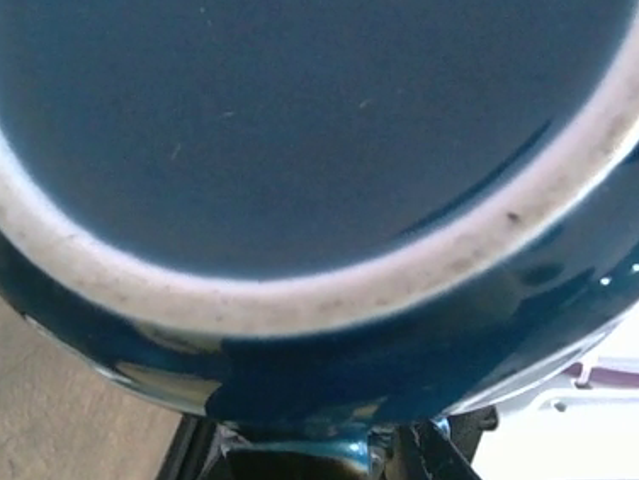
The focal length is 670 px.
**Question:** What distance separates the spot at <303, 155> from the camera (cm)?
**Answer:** ~7.3 centimeters.

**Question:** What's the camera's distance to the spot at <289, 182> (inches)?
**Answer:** ~2.9 inches.

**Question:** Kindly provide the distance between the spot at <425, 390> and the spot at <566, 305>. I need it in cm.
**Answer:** ~1.7 centimeters.

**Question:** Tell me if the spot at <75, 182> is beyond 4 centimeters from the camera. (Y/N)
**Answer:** Y.

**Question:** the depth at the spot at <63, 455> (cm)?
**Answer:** ~40.7 centimeters.

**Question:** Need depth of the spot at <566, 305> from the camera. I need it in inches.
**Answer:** ~2.6 inches.

